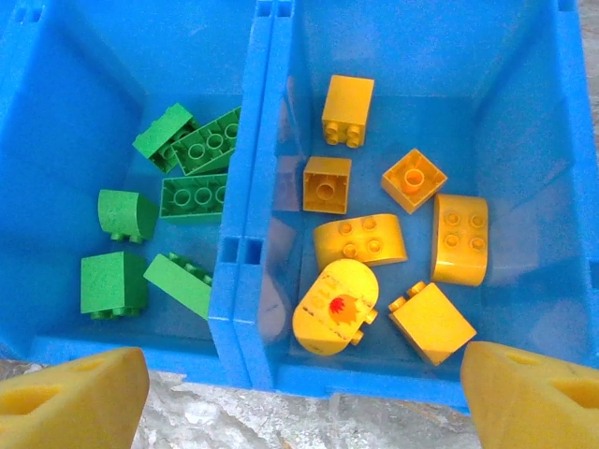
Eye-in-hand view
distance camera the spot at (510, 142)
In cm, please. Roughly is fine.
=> ~22cm.
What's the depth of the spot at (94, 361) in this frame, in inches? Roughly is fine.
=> ~3in.
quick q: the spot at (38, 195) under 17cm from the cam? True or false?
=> False.
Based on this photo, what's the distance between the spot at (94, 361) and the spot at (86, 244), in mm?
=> ~202mm.
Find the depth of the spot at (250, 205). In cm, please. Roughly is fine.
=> ~17cm.
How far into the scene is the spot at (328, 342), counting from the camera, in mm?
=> ~224mm.
